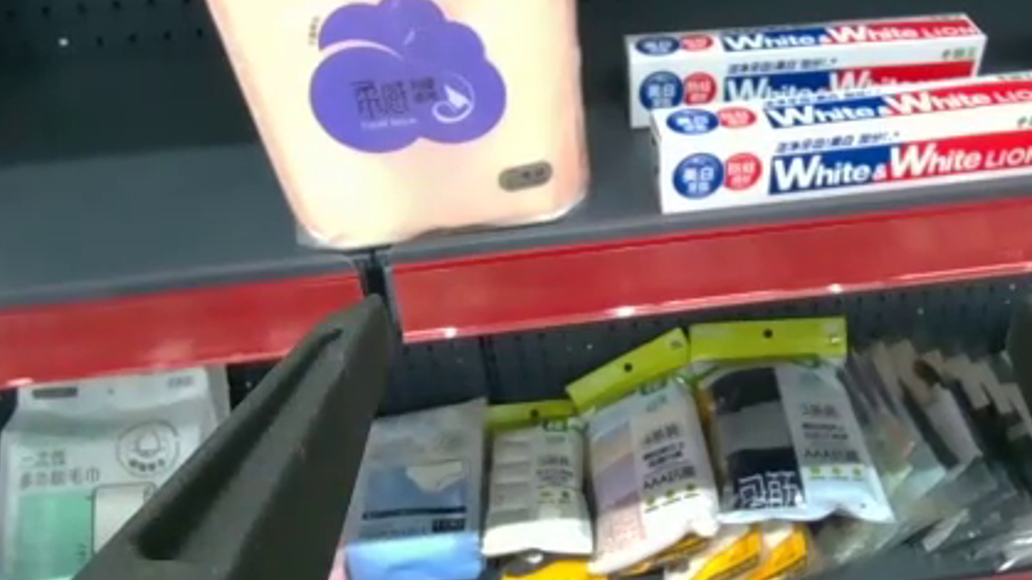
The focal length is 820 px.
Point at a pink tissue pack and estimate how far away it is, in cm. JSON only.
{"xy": [391, 8], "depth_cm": 34.1}
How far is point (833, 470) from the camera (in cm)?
68.6
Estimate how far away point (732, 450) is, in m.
0.71
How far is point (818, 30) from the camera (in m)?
0.48
